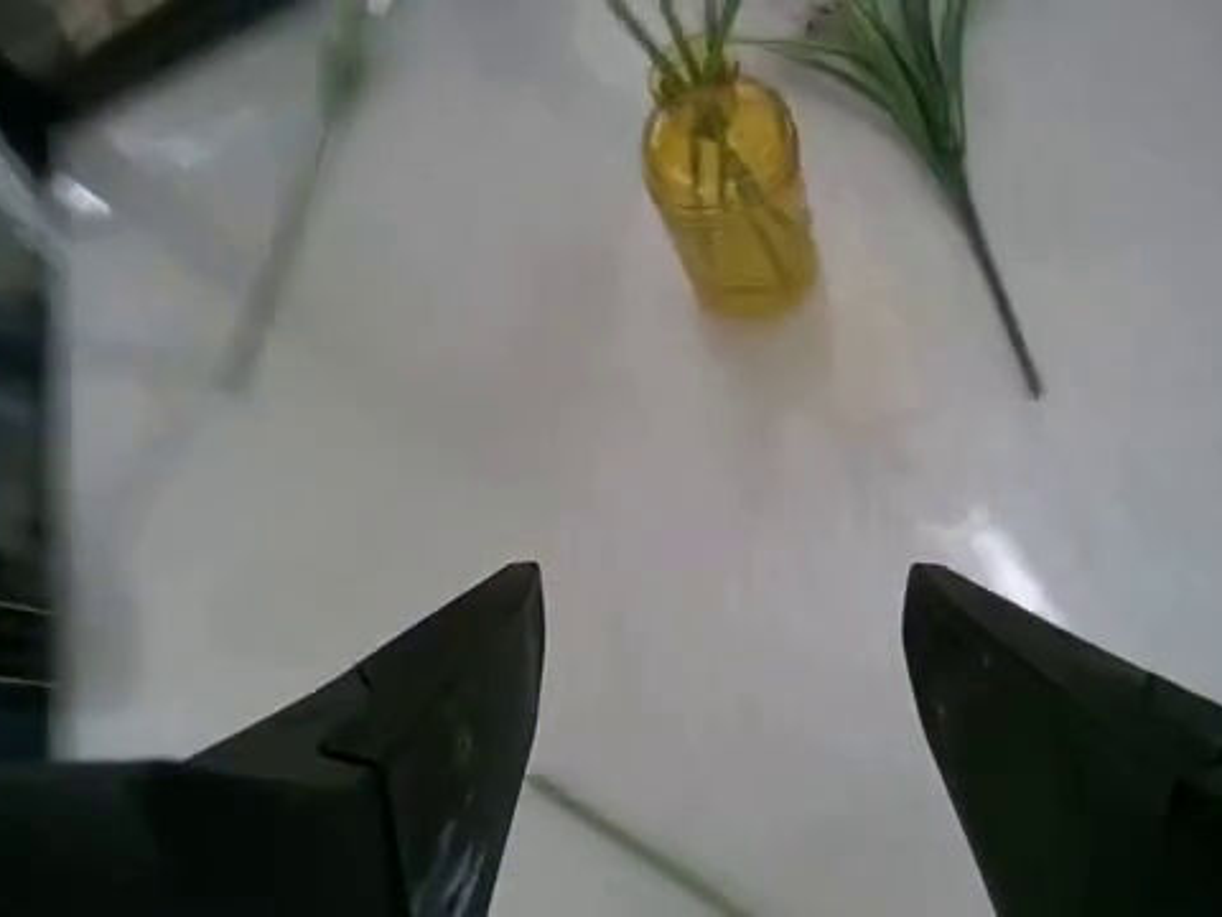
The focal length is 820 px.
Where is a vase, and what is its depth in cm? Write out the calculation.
Pixel: (719, 138)
Edges: (654, 204), (803, 179)
Size in the image = sqrt((803 - 654)**2 + (204 - 179)**2) = 151 px
Actual size ~ 6.1 cm
Depth = focal length * actual size / size in the image = 820 * 6.1 / 151 = 33.1 cm
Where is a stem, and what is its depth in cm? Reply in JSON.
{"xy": [961, 182], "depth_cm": 39.4}
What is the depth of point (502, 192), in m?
0.483
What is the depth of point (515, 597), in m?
0.091
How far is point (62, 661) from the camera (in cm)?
44.0
